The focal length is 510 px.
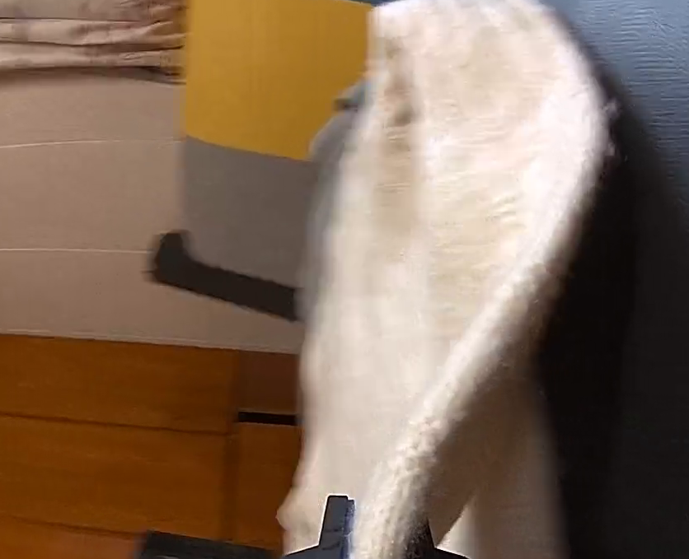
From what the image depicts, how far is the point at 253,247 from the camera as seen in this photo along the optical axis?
126.2cm

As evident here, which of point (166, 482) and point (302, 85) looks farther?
point (166, 482)

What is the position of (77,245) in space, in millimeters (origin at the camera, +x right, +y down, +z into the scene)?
(-840, -138, 1457)

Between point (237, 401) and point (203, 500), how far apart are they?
0.381m

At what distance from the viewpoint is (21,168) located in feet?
4.243

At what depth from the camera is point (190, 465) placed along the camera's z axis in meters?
1.393

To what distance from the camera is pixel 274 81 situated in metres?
0.989

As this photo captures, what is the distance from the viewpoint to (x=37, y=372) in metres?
1.505

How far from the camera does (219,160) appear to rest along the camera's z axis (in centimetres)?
113.0

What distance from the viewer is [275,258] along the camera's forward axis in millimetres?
1267

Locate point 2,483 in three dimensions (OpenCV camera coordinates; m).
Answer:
(-1.028, 0.545, 1.166)

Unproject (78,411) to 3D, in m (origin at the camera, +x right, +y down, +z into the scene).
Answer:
(-0.862, 0.387, 1.437)

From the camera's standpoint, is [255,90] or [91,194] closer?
[255,90]

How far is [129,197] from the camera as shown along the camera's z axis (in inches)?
55.21

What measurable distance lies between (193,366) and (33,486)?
0.693 meters

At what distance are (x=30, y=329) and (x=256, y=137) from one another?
1161 millimetres

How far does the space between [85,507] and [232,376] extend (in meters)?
0.677

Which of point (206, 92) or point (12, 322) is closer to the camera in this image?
point (206, 92)

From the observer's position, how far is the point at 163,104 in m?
1.269

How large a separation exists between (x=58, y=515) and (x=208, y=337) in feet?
2.586

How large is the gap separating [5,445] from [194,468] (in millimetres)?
635
